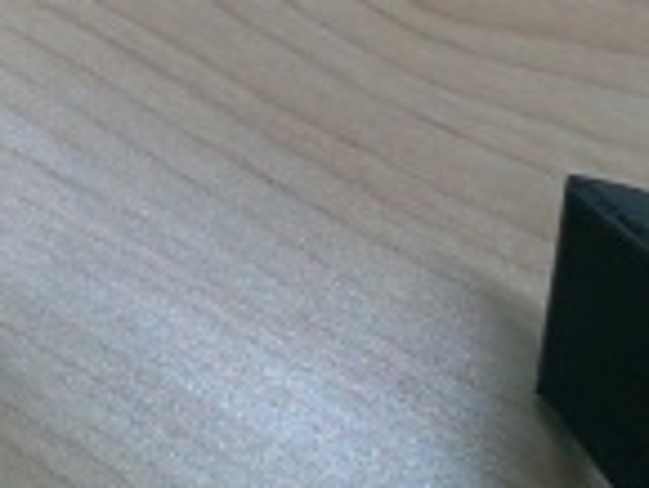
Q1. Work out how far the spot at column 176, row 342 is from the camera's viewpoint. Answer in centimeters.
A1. 10.8 cm

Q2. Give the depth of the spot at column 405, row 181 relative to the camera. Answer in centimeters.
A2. 12.2 cm

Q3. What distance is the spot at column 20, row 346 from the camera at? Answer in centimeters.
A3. 10.5 cm

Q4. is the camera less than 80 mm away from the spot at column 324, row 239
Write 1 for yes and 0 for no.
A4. 0

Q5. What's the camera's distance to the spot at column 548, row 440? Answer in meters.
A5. 0.110 m

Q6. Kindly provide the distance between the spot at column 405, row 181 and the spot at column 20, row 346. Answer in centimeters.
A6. 5.0 cm

